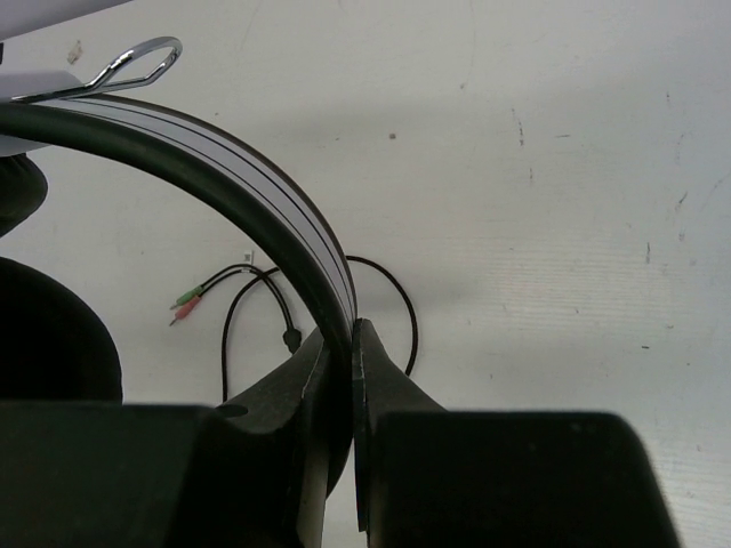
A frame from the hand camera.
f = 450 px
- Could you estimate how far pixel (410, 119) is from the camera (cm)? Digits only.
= 40.6
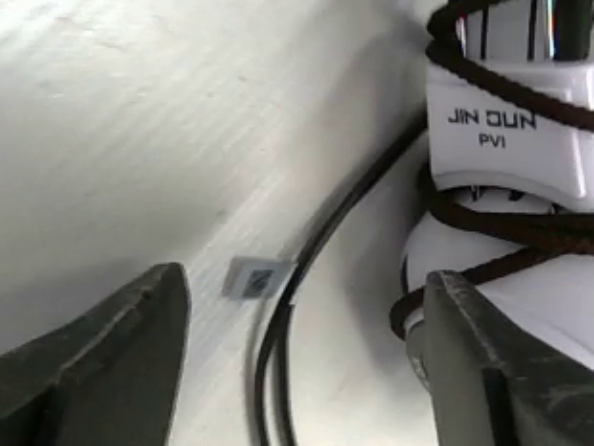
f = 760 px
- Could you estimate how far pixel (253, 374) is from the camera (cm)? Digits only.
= 19.4
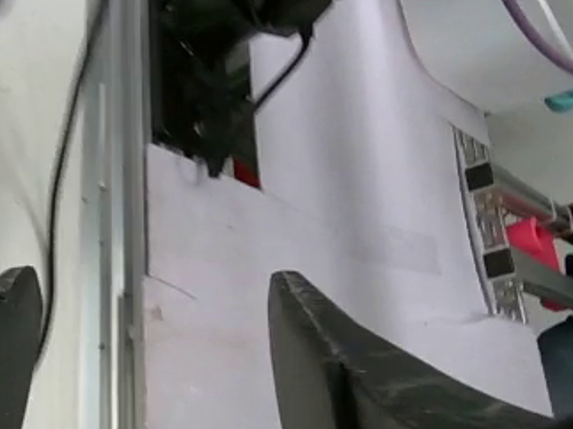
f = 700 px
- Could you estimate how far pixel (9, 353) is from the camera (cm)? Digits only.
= 12.0
